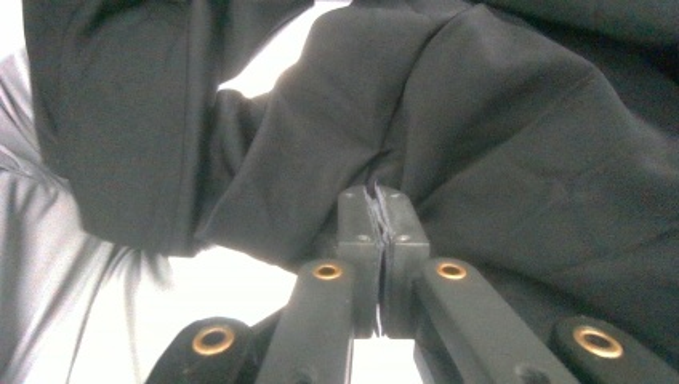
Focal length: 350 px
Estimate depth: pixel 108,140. Its depth is about 13.0 cm.
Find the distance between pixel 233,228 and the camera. 10.8 cm.
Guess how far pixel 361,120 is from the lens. It's 10.9 cm away.
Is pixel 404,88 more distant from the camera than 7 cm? yes
